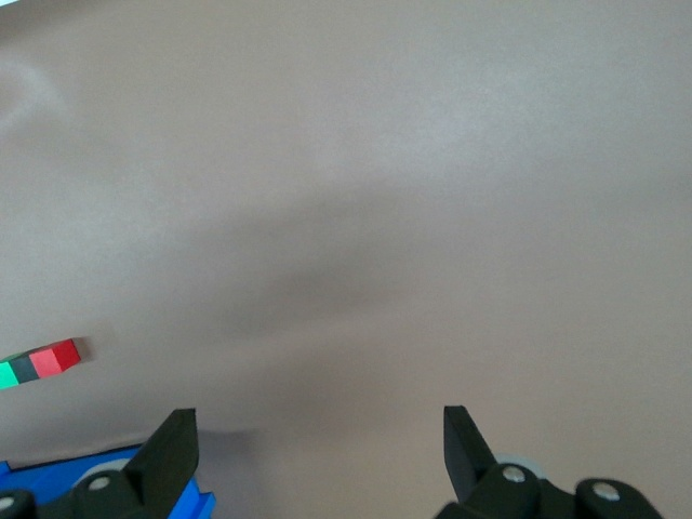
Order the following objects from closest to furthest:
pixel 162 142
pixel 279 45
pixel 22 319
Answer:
pixel 279 45, pixel 162 142, pixel 22 319

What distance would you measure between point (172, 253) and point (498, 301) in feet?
1.36

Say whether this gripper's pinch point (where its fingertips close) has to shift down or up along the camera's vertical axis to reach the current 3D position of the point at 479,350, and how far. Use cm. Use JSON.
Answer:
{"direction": "down", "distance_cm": 5.4}

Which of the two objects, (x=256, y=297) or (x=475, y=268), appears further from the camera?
(x=256, y=297)

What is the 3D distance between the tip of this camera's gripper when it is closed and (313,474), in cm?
49.4

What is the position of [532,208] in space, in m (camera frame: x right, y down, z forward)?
(0.213, -0.062, 0.483)

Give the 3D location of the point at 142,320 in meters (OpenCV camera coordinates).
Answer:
(-0.279, 0.080, 0.563)

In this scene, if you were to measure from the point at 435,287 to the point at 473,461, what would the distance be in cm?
40.8

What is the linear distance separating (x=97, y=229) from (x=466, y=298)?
480 millimetres

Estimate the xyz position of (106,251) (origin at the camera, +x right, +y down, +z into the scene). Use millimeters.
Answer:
(-318, -13, 546)

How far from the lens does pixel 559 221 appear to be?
1.585 ft

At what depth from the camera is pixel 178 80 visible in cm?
48.9

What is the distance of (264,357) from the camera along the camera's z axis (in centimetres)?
55.8

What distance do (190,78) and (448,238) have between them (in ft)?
1.17

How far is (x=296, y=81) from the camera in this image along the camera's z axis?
0.48 meters

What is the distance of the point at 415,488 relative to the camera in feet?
1.91

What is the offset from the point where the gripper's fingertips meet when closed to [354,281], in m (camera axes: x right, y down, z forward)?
(0.018, -0.034, 0.360)

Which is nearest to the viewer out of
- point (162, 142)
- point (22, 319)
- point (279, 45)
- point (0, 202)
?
point (279, 45)

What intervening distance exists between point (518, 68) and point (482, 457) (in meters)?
0.45

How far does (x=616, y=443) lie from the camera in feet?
1.77

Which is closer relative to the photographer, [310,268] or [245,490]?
[310,268]

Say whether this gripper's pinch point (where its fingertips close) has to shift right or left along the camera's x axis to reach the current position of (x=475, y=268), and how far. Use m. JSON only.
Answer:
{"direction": "right", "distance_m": 0.164}

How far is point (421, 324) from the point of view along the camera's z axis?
1.731ft

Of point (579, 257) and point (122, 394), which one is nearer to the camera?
point (579, 257)

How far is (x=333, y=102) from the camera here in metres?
0.48

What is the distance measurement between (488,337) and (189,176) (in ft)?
1.38

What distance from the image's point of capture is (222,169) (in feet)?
1.67
